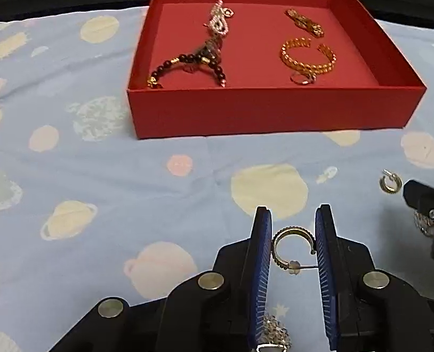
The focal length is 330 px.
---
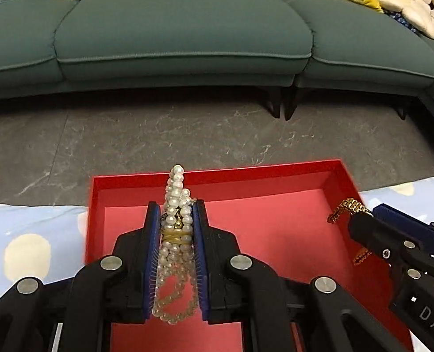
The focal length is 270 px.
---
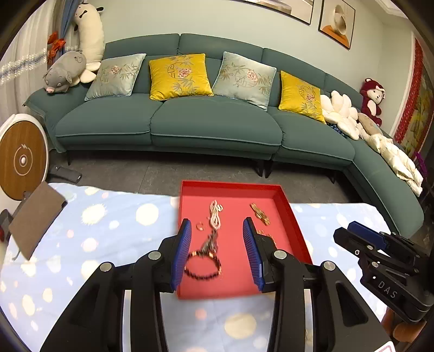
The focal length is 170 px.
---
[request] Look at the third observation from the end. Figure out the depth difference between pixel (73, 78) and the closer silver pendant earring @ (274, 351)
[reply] 5.2 in
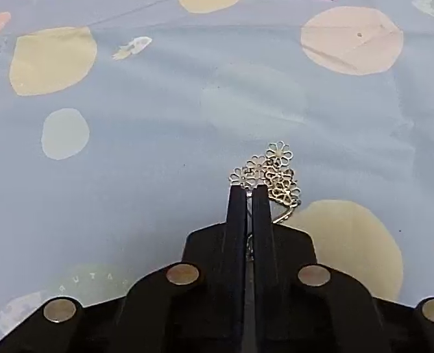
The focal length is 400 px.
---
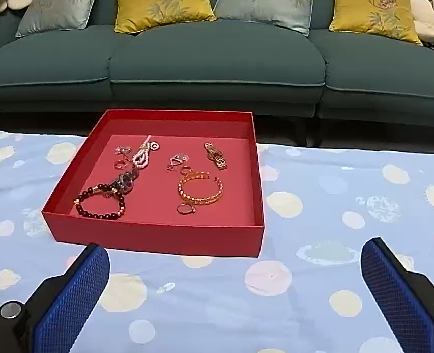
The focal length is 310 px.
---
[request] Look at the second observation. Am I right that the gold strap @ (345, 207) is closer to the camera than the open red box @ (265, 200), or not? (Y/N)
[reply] Y
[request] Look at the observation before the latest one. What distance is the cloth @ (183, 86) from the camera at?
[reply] 6.6 in
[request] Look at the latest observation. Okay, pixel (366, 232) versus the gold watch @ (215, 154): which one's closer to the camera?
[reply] pixel (366, 232)
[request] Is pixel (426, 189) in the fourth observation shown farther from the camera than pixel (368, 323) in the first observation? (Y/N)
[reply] Y
